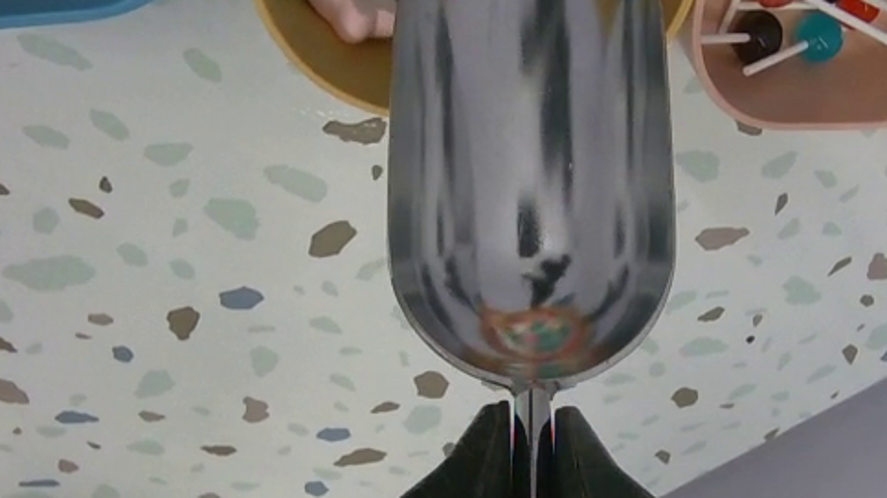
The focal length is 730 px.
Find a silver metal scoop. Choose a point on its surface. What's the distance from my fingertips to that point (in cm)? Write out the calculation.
Where the fingertips would meet: pixel (533, 411), depth ≈ 14.9 cm
Silver metal scoop: pixel (529, 149), depth ≈ 11.7 cm
Ahead = object depth - fingertip depth = 11.7 - 14.9 = -3.2 cm
Right of the fingertips ≈ 0.0 cm
Down from the fingertips ≈ -4.6 cm
Total distance = √(ahead² + right² + down²) = √((-3.2)² + 0.0² + (-4.6)²) = 5.6 cm
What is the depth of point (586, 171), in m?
0.119
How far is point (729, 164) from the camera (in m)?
0.270
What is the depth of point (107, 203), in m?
0.234
